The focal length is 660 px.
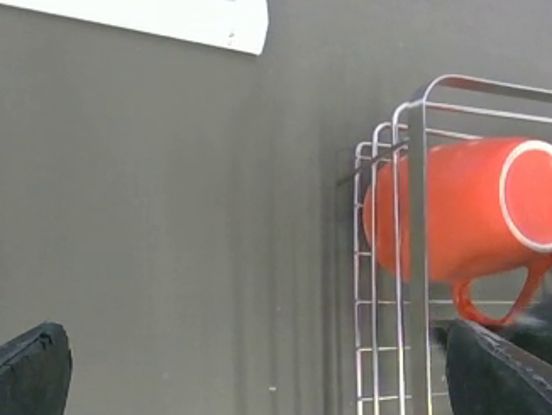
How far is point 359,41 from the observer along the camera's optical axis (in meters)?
0.47

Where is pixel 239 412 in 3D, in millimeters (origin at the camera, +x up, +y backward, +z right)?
(-122, -387, -22)

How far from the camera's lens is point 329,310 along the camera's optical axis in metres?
0.42

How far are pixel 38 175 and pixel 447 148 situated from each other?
229 mm

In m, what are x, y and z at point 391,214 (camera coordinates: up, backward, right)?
(-0.004, -0.391, 0.067)

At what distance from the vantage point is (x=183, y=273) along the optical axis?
0.39 meters

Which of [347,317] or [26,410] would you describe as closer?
[26,410]

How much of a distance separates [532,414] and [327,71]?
1.225ft

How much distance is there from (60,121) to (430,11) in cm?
28.7

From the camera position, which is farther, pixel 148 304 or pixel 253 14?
pixel 253 14

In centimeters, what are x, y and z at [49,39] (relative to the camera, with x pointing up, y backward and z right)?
(9.5, -37.7, -12.9)

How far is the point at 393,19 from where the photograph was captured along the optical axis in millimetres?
487

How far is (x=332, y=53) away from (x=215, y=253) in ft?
0.54

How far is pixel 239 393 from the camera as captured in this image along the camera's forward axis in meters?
0.39

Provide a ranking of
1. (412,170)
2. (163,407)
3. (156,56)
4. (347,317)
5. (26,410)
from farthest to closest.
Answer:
(347,317)
(156,56)
(163,407)
(412,170)
(26,410)

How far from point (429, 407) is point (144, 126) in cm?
22.3

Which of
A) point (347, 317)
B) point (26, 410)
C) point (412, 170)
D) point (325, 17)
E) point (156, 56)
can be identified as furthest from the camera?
point (325, 17)

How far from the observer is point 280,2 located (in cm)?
44.7

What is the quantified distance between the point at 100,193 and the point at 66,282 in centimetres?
5.3

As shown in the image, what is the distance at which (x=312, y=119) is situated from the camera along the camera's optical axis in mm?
442

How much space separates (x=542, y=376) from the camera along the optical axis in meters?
0.11

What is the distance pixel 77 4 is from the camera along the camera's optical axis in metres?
0.38

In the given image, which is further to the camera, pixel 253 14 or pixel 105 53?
pixel 253 14
